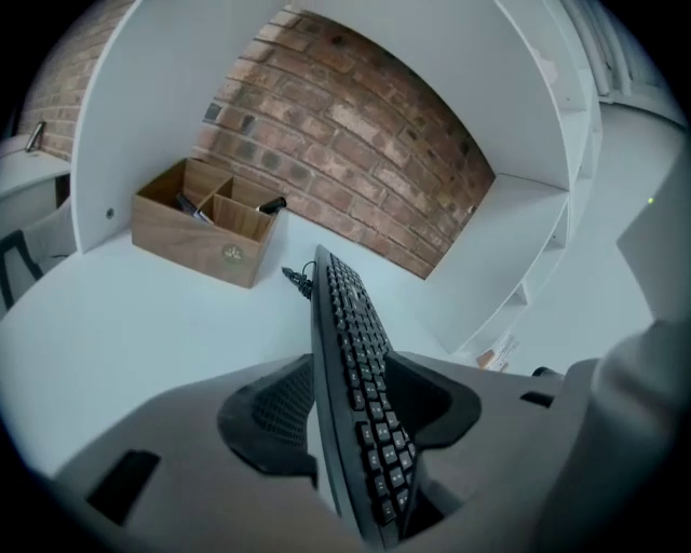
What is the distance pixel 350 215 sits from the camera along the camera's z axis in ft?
1.409

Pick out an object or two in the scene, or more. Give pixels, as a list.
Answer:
- keyboard (351,356)

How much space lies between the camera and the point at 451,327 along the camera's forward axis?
0.375 meters

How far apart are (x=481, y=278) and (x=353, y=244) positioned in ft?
1.111

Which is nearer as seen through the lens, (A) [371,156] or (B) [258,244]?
(B) [258,244]

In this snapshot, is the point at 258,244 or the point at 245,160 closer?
the point at 258,244

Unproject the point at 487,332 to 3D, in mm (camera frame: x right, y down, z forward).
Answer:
(521, 213, 478)

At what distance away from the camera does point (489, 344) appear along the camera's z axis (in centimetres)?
45.3

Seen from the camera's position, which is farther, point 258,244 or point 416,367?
point 258,244

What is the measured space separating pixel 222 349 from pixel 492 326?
75.2 cm

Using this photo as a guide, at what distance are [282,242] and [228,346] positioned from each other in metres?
0.249

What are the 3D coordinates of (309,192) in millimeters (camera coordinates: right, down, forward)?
(-94, -206, 377)

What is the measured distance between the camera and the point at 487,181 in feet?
1.452

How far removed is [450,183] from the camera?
16.86 inches

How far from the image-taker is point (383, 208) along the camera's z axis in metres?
0.439

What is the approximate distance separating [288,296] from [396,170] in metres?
0.412

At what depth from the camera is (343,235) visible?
456 mm

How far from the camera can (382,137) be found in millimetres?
333
